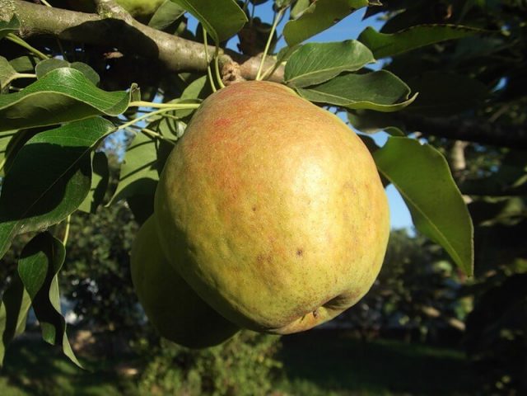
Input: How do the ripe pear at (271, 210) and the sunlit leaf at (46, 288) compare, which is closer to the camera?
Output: It's the ripe pear.
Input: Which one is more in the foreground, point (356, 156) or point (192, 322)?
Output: Point (356, 156) is closest.
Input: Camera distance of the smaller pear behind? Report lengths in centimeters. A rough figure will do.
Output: It's 39 cm away.
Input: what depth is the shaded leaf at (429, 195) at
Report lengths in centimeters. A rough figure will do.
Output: Roughly 35 cm.
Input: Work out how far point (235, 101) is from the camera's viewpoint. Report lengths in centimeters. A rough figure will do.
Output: Estimated at 34 cm.
